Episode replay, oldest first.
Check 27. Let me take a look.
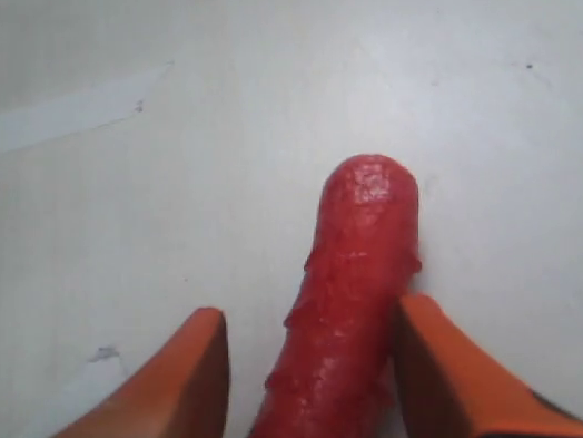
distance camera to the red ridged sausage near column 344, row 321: 12.0 centimetres
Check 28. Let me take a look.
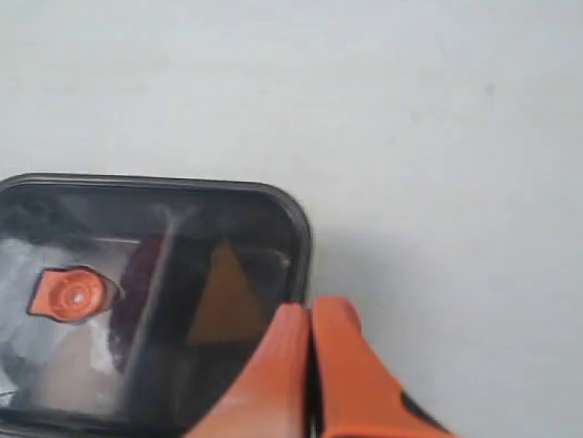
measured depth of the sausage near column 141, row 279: 35.8 centimetres
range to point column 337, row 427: 7.4 centimetres
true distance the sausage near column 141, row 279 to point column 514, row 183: 26.2 centimetres
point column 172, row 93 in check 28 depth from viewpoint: 45.8 centimetres
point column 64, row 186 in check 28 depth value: 36.2 centimetres
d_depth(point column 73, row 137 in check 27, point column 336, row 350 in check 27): 8.1 centimetres
